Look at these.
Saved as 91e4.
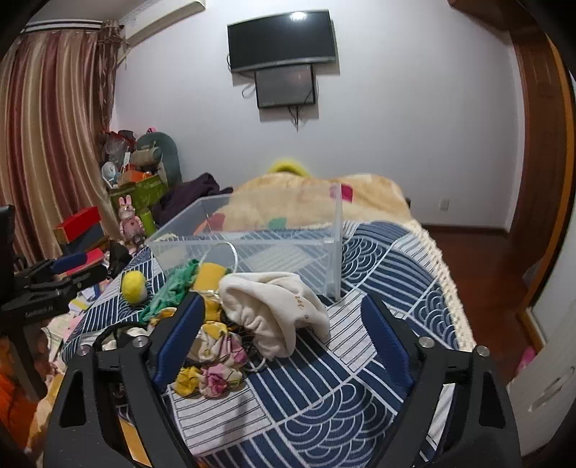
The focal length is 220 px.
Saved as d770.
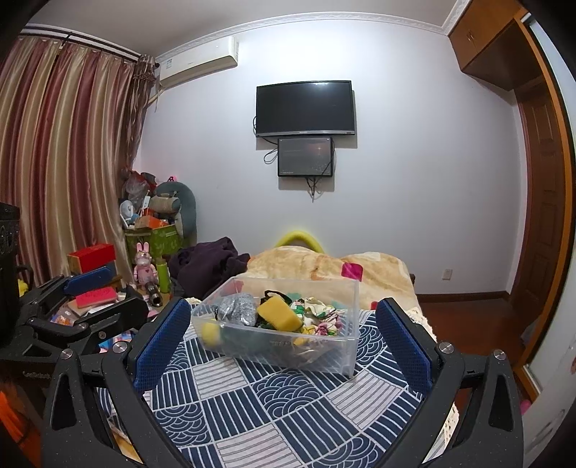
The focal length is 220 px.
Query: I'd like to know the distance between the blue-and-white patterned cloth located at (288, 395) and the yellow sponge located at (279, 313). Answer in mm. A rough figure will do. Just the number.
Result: 114
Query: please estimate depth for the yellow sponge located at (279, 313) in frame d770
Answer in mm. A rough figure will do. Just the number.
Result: 284
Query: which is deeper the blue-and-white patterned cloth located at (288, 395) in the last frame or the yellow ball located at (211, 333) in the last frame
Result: yellow ball
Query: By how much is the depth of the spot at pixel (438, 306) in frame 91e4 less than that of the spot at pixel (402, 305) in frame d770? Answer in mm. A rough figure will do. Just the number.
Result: 456
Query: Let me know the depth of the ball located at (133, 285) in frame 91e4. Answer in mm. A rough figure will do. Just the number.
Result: 255
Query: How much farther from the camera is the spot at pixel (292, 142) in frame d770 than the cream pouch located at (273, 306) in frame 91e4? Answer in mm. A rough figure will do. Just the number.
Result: 1325
